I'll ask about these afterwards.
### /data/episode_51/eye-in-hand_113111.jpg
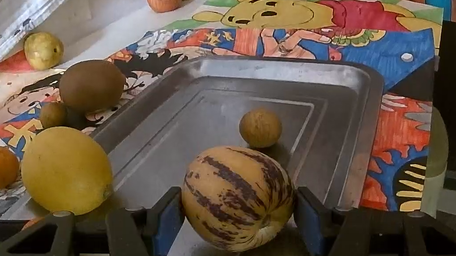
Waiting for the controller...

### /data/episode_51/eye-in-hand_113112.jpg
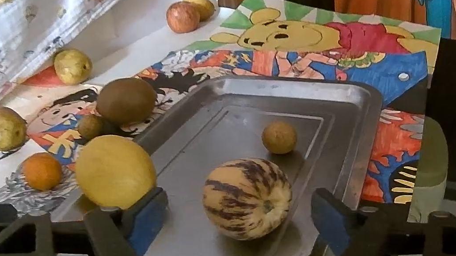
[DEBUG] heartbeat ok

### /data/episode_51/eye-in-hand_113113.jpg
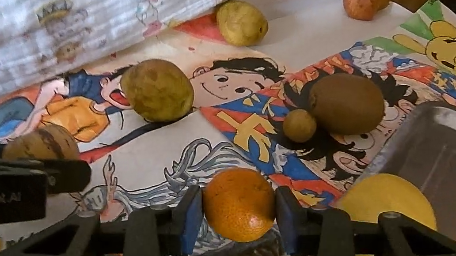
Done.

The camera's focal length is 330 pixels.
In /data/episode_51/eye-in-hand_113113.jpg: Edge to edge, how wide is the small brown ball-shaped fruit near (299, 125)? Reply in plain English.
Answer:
To grasp the small brown ball-shaped fruit near (299, 125), the gripper must open about 27 millimeters.
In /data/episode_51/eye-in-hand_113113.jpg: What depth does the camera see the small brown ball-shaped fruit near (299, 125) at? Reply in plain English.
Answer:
The small brown ball-shaped fruit near (299, 125) appears at a camera distance of 252 millimeters.
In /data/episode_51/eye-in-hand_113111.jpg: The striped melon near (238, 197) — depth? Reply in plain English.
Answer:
The striped melon near (238, 197) is at a depth of 117 millimeters.
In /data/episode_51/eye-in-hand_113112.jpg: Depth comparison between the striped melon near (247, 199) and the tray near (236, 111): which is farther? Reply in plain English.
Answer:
Out of the striped melon near (247, 199) and the tray near (236, 111), the one further from the camera is the tray.
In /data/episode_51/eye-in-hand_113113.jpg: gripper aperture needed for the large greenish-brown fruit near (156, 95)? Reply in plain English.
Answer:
For the large greenish-brown fruit near (156, 95), the width is 52 millimeters.
